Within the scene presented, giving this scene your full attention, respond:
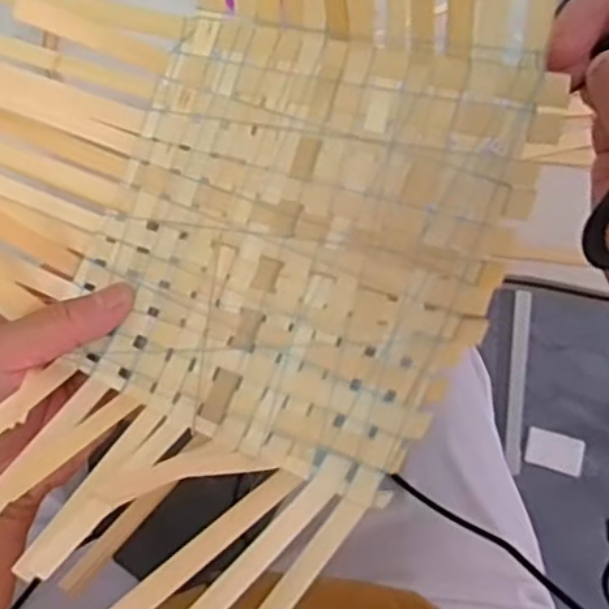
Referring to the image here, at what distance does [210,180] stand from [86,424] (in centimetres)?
11.6

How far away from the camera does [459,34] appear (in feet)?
0.94

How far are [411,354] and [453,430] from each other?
13.91 inches

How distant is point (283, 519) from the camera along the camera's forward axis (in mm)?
273

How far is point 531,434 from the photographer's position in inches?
44.90

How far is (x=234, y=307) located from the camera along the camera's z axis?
12.49 inches

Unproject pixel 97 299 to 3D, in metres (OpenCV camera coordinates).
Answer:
(-0.089, -0.002, 0.317)

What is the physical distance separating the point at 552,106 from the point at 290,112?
100mm

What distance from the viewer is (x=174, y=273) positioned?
32.7cm

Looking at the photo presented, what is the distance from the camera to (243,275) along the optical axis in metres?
0.32

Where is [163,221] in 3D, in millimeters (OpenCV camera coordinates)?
(-63, -37, 332)

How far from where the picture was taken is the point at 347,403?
0.29 m

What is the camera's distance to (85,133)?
326 mm

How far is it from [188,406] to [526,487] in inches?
35.65

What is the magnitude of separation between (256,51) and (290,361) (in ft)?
0.43

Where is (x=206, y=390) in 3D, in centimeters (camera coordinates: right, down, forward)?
(-4.2, 3.5, 31.1)

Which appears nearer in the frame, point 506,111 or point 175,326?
point 506,111

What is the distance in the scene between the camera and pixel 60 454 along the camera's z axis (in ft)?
0.96

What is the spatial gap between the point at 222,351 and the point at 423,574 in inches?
12.18
